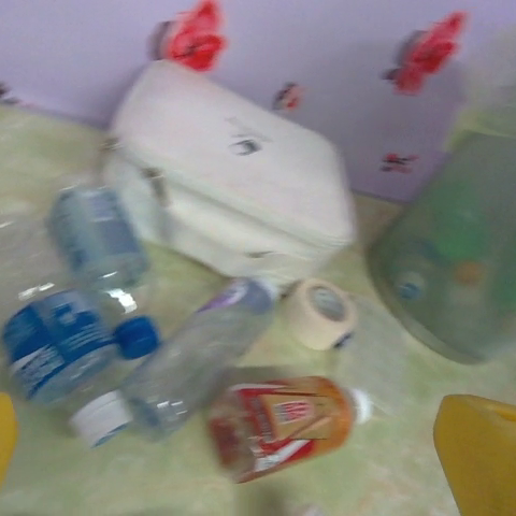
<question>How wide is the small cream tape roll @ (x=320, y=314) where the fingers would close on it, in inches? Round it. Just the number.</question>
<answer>3</answer>
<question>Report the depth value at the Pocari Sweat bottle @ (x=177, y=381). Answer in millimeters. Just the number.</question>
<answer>276</answer>
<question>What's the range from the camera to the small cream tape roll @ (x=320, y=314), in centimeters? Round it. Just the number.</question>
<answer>41</answer>
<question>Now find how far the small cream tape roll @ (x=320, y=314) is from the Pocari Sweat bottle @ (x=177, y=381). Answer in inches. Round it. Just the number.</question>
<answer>7</answer>
